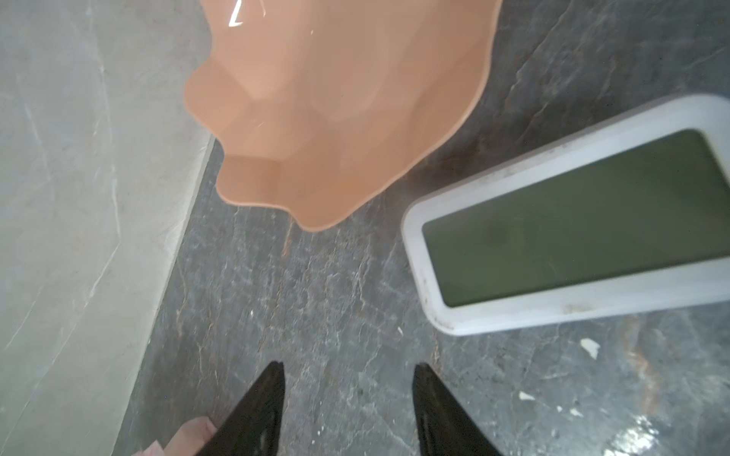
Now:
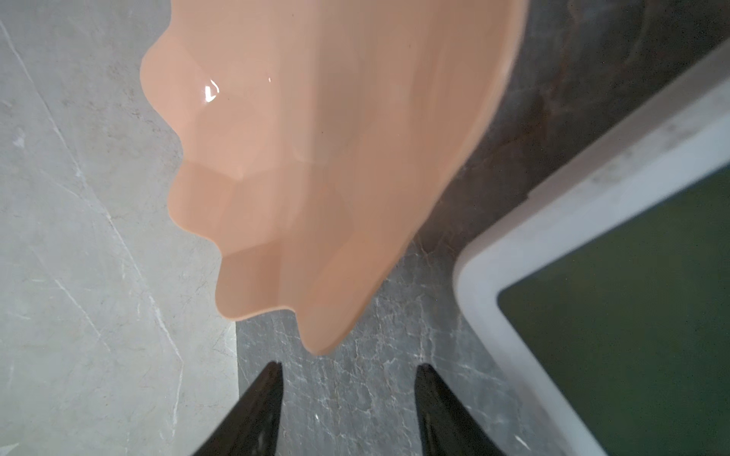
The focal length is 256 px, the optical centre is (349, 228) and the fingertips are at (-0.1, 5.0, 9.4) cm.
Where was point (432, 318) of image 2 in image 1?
[374, 250]
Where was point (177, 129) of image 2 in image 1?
[214, 26]
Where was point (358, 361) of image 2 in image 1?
[307, 272]
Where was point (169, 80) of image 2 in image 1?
out of view
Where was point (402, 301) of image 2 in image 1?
[357, 235]
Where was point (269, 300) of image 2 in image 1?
[267, 198]
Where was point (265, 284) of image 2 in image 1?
[264, 186]
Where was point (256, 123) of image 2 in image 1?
[287, 60]
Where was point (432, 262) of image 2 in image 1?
[386, 215]
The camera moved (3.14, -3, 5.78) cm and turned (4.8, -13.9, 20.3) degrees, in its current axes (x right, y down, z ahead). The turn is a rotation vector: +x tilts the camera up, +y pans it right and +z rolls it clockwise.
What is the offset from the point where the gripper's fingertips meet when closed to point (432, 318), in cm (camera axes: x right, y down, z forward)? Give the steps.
Match in image 1: (374, 250)
Lens distortion: small
Without the rotation = (374, 250) rotated by (-4.8, 13.9, -20.3) degrees = (449, 251)
Shift in y = 251 - 318 = -67 px
Pixels from centre = 251 - 228 = 23 px
Depth = (focal length * move down - pixels from centre * move ahead) / shift = (256 * (-3) - 23 * 5.78) / (-67) = (-768 - 132.94) / (-67) = -900.94 / (-67) = 13.4 cm
Right of the camera ~ 4.4 cm
Down from the camera ~ 4.4 cm
Offset = (right, down, depth) - fingertips = (4.4, 4.4, 13.4) - (-0.1, 5.0, 9.4) = (4.5, -0.6, 4.0) cm
Is that point where the fingertips would close? no
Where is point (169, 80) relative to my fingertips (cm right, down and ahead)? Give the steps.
Match in image 1: out of view, so can't triangulate
Depth ~ 19.4 cm
Right of the camera ~ -13.6 cm
Down from the camera ~ -10.5 cm
Offset = (right, down, depth) - fingertips = (-13.6, -10.5, 19.4) - (-0.1, 5.0, 9.4) = (-13.5, -15.5, 10.0) cm
Is that point where the fingertips would close? no
